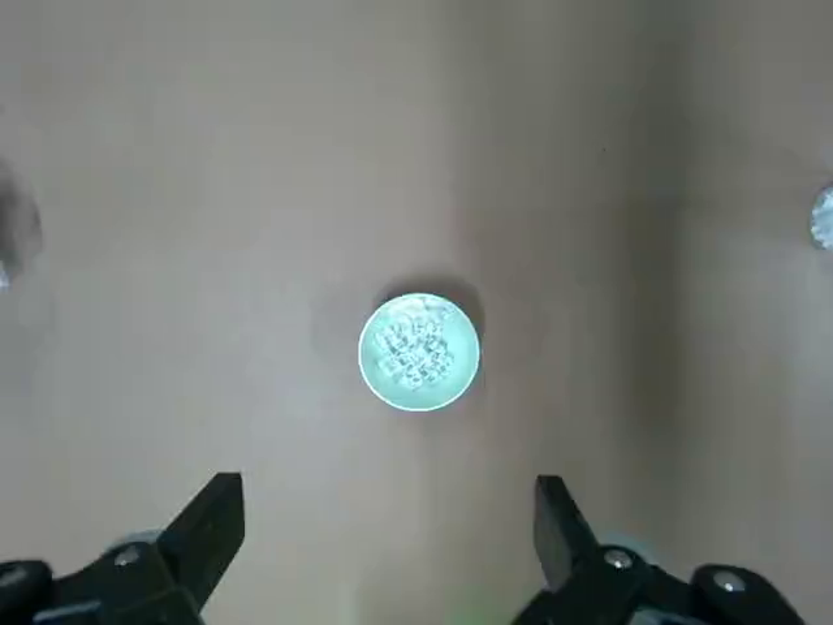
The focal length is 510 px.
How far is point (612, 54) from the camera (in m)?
0.568
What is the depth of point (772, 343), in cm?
62.3
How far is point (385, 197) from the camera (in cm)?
58.7
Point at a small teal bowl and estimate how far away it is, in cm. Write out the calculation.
Location: (409, 309)
Edges: (358, 352), (479, 352)
Span in the image = 479 - 358 = 121 px
Physical span ≈ 13.8 cm
Depth = focal length * physical span / span in the image = 510 * 13.8 / 121 = 58.2 cm
